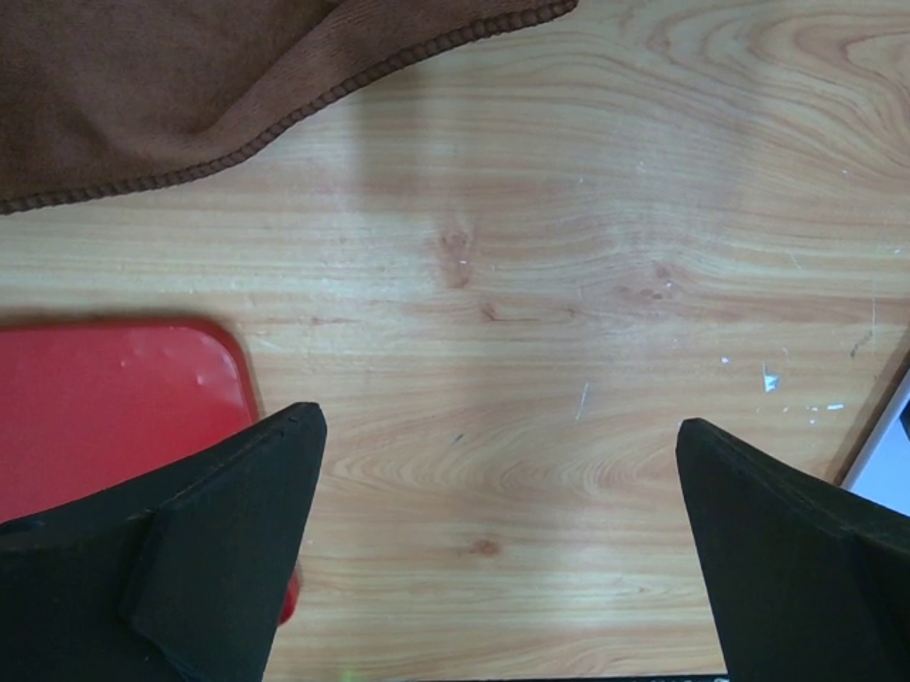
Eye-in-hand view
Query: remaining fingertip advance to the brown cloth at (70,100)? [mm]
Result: ~123 millimeters.
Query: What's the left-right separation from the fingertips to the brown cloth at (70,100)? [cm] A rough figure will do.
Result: 16 centimeters to the left.
